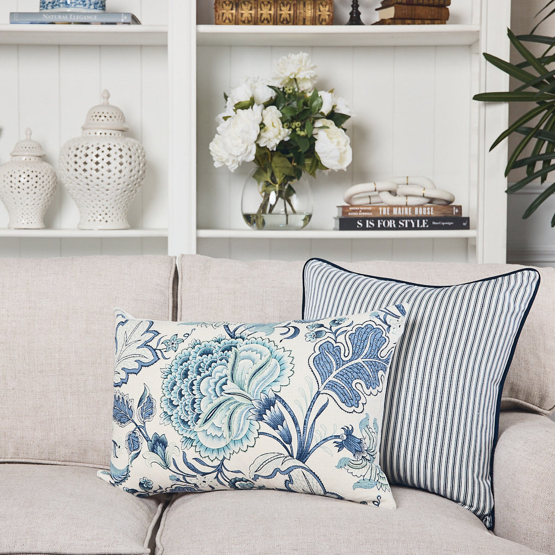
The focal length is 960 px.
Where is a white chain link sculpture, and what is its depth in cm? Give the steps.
Position in the image: (397, 192)
Opposite edges: (344, 193), (451, 193)
Apparent size = 451 - 344 = 107 px
Actual size ~ 27.3 cm
Depth = focal length * actual size / apparent size = 960 * 27.3 / 107 = 244.9 cm
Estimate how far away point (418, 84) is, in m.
2.62
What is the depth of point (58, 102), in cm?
261.9
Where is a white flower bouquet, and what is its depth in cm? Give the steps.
Position in the image: (281, 132)
Opposite edges: (248, 222), (309, 59)
Apparent size = sqrt((309 - 248)**2 + (222 - 59)**2) = 174 px
Actual size ~ 43.7 cm
Depth = focal length * actual size / apparent size = 960 * 43.7 / 174 = 241.1 cm
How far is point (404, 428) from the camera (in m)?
1.71
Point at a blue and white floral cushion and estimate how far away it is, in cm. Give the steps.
Position in the image: (253, 406)
Opposite edges: (114, 411), (382, 399)
Apparent size = sqrt((382 - 114)**2 + (411 - 399)**2) = 268 px
Actual size ~ 46.7 cm
Depth = focal length * actual size / apparent size = 960 * 46.7 / 268 = 167.3 cm
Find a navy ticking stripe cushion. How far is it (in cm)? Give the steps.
Position in the image: (438, 372)
Opposite edges: (409, 283), (489, 527)
Apparent size = sqrt((489 - 409)**2 + (527 - 283)**2) = 257 px
Actual size ~ 45.4 cm
Depth = focal length * actual size / apparent size = 960 * 45.4 / 257 = 169.6 cm
